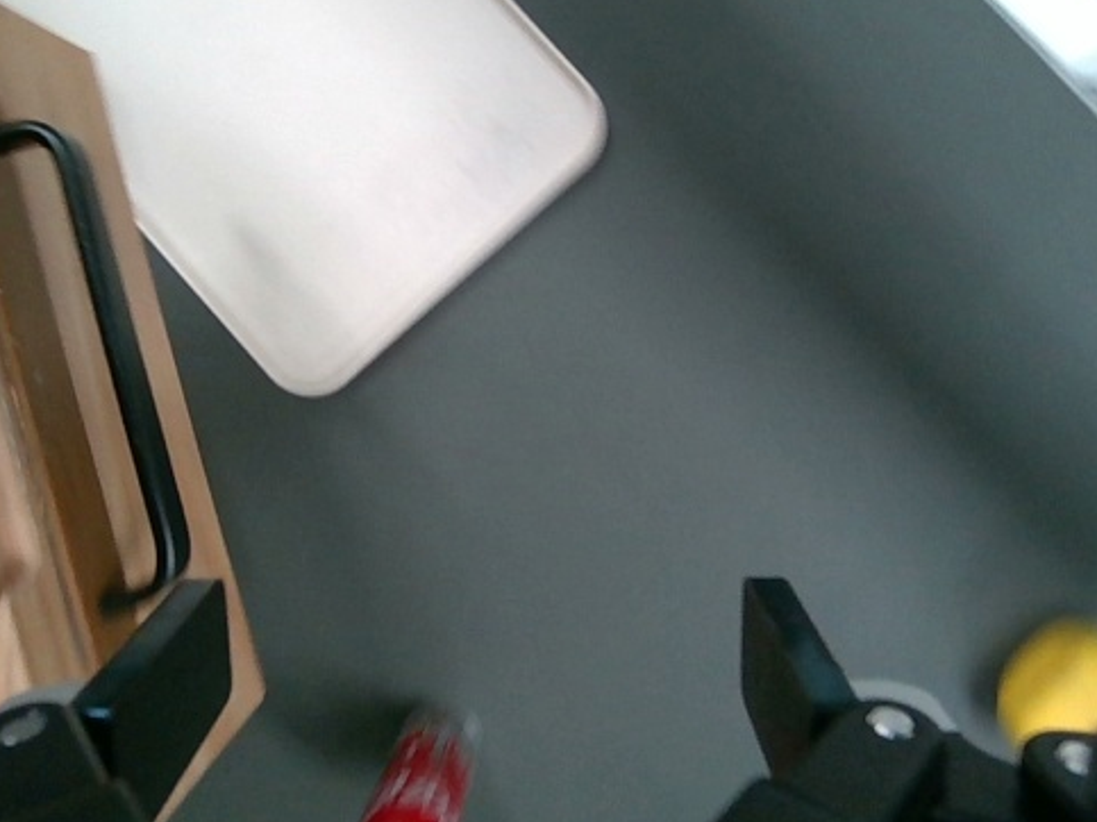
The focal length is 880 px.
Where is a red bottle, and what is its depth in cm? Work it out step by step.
Location: (419, 784)
Edge pixels: (384, 770), (469, 787)
Size in the image = sqrt((469 - 384)^2 + (787 - 770)^2) = 87 px
Real size: about 4.9 cm
Distance = focal length * real size / size in the image = 880 * 4.9 / 87 = 49.6 cm
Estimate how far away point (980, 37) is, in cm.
52.5
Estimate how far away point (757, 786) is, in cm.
7.9
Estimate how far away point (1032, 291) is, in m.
0.527
